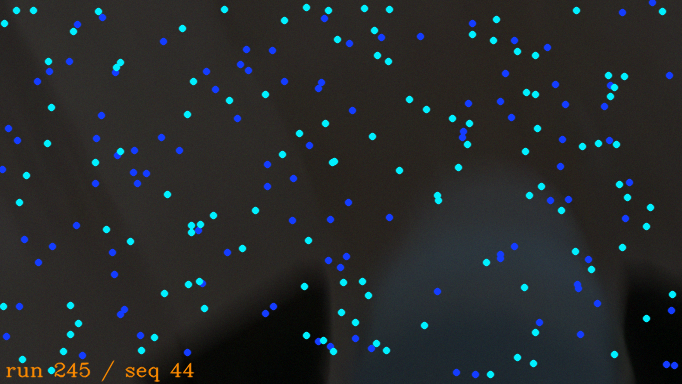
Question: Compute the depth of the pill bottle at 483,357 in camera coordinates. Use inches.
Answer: 3.5 inches

